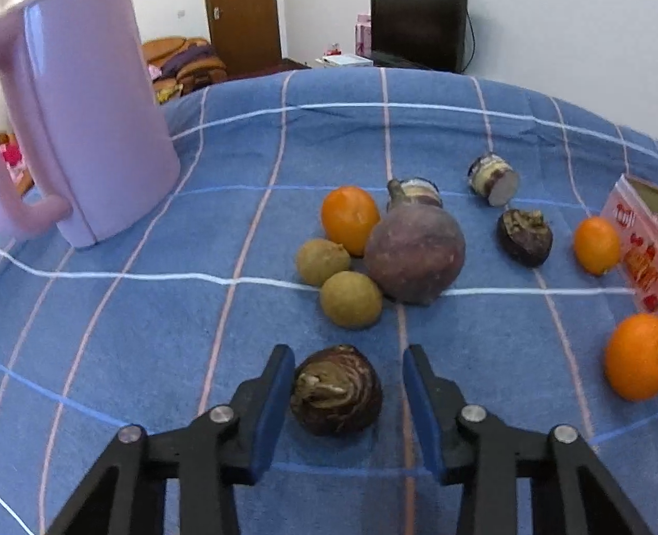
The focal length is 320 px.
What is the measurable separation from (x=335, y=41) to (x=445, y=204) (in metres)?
2.915

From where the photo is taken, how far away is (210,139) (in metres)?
0.279

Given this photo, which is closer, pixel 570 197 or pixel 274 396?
pixel 274 396

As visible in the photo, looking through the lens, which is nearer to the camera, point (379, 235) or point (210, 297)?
point (379, 235)

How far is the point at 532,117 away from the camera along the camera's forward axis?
0.752ft

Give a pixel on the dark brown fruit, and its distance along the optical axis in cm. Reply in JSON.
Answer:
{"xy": [336, 396], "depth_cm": 10.6}

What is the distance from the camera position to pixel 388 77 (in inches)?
9.93

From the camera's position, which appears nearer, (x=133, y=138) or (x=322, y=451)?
(x=322, y=451)

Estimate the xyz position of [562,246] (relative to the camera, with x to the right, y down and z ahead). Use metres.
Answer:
(0.164, -0.015, 0.181)

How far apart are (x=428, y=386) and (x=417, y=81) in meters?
0.267

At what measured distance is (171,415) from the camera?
0.396ft

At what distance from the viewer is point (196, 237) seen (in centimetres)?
20.1

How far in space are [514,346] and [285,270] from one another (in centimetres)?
12.9

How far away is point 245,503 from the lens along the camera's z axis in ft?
0.316

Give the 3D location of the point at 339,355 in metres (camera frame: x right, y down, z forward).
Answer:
(0.004, 0.034, 0.119)

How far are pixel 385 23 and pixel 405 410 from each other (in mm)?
2026

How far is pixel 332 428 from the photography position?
0.106 metres

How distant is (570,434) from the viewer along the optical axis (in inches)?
2.21
